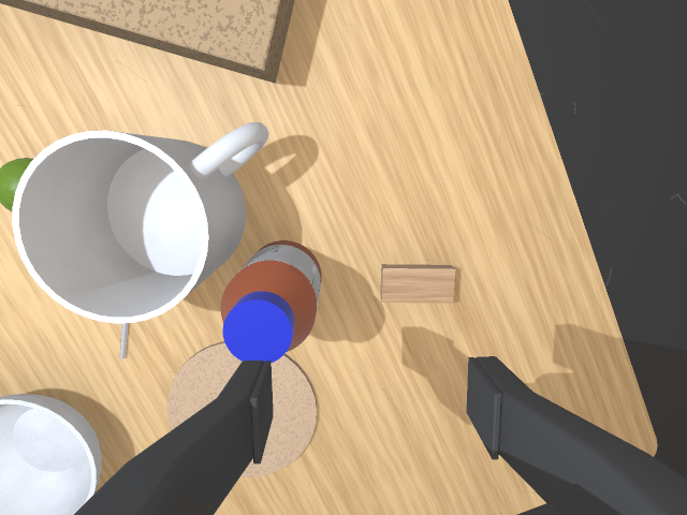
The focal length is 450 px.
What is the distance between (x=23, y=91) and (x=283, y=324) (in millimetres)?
217

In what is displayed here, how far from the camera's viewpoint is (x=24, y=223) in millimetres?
204

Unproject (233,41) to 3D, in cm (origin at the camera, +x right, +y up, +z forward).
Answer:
(-5.4, 10.6, 22.3)

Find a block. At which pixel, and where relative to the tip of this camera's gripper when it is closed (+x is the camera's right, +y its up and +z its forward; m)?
(418, 283), offset (0.037, 0.028, 0.124)

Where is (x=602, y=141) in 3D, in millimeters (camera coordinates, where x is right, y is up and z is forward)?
(156, 70, 274)

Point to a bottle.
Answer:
(272, 302)

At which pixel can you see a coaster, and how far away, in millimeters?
(287, 402), 304 millimeters

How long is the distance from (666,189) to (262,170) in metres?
0.25

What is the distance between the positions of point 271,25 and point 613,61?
0.20m

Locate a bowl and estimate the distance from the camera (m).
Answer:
[45, 456], 0.312 m

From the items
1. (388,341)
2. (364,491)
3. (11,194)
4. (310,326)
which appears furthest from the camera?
(364,491)

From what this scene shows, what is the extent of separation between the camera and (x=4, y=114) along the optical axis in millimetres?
269

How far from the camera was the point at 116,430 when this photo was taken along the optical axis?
1.026ft

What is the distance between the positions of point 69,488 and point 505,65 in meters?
0.39

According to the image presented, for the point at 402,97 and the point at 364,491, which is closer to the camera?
the point at 402,97

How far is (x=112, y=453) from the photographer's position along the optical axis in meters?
0.32

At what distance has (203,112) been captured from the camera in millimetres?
269

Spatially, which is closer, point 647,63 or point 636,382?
point 647,63

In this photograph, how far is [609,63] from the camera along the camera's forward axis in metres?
0.27

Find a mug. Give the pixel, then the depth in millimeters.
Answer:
(130, 219), 278 millimeters

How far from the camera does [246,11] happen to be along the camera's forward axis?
8.66 inches

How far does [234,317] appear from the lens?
0.637 ft
